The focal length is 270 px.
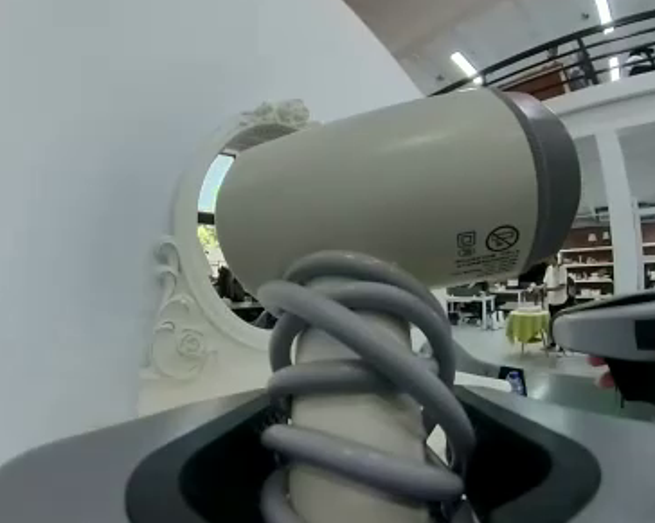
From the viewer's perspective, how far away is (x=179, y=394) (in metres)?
0.551

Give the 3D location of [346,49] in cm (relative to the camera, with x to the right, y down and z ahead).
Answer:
(5.3, -87.2, 94.3)

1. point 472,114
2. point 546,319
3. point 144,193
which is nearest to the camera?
point 472,114

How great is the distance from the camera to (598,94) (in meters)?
1.453

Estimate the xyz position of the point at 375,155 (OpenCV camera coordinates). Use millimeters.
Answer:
(16, -38, 92)

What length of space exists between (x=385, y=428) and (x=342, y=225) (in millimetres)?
67

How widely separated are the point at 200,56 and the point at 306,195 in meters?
0.827

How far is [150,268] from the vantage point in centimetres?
56.5

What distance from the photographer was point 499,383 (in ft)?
2.155

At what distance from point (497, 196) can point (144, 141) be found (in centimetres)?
73.1

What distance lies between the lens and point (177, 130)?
59.8 cm

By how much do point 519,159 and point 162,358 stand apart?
0.687m

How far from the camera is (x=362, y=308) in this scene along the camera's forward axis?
8.3 cm

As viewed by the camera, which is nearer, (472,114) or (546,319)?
(472,114)

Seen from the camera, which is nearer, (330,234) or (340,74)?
(330,234)

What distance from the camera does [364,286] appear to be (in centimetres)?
8.3

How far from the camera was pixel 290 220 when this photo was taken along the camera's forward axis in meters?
0.099

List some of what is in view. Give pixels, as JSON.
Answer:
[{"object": "grey cord", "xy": [358, 374]}]
